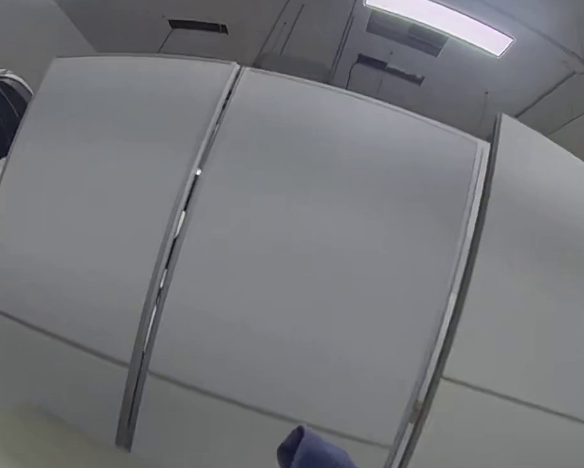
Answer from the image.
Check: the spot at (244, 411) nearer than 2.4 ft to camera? No
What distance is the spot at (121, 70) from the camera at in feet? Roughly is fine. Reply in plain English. The spot at (121, 70) sits about 5 ft away.
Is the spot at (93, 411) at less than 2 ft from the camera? No
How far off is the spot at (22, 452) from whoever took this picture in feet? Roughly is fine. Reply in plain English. It's 2 ft away.
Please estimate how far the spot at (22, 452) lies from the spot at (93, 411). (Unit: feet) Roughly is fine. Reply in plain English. Just about 2 ft.
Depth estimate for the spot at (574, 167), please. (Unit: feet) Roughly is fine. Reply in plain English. Its depth is about 4 ft.
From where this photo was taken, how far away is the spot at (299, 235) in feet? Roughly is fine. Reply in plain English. Around 4 ft.
